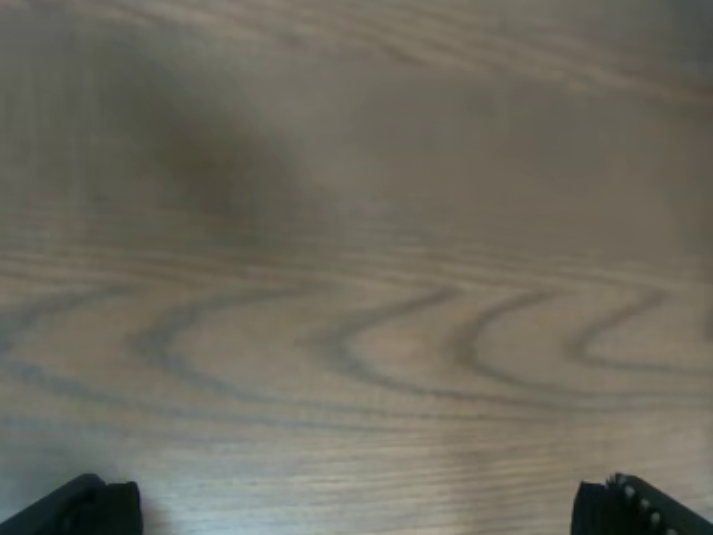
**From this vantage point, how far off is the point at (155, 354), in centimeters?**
That's 37cm.

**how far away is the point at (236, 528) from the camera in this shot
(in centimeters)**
Close to 36cm.

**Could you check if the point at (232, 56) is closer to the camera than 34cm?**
No

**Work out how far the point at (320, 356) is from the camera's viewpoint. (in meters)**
Around 0.40m.

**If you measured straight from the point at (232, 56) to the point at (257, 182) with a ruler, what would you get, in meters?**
Around 0.09m, point to point.

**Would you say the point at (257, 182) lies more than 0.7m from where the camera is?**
No

